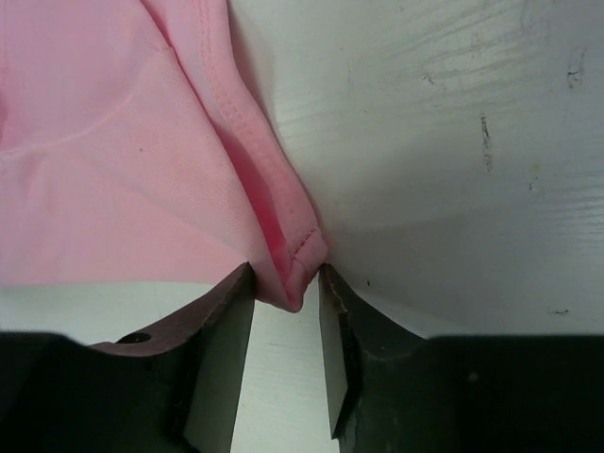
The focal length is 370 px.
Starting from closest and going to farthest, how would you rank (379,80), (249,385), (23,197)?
(379,80) < (249,385) < (23,197)

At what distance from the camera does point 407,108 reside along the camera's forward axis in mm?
110

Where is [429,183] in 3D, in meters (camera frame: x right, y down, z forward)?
(0.040, -0.015, 0.115)

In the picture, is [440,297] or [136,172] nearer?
[440,297]

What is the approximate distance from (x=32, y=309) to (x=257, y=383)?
31.0 centimetres

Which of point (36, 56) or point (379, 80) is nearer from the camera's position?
point (379, 80)

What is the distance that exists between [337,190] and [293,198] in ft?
0.05

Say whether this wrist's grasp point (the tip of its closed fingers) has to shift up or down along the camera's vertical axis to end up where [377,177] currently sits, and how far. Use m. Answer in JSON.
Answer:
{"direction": "up", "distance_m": 0.035}

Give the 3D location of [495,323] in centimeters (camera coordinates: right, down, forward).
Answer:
(6.4, 3.0, 12.1)

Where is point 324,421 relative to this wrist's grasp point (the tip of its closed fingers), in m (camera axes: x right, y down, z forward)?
(0.018, 0.082, 0.042)

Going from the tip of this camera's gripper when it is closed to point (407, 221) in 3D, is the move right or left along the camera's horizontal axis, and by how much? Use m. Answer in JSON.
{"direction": "right", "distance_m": 0.042}

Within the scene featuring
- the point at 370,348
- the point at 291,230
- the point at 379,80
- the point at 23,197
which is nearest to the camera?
the point at 370,348

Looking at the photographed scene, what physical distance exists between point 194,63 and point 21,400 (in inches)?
5.16

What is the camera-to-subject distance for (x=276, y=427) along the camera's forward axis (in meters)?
0.22

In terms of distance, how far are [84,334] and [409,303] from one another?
31.2 cm

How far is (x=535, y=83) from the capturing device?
9.1cm

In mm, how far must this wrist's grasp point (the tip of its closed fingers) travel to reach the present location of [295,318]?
33

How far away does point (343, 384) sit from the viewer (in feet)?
0.24

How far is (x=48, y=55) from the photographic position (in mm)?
183

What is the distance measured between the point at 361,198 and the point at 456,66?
0.163ft

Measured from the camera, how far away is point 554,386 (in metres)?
0.03

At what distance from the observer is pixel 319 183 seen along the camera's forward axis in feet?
0.45

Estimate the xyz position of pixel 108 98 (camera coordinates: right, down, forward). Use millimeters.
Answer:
(-91, -62, 171)

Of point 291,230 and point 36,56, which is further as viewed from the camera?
point 36,56

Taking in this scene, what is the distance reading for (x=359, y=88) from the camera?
0.12 m

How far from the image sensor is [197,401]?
0.218 ft
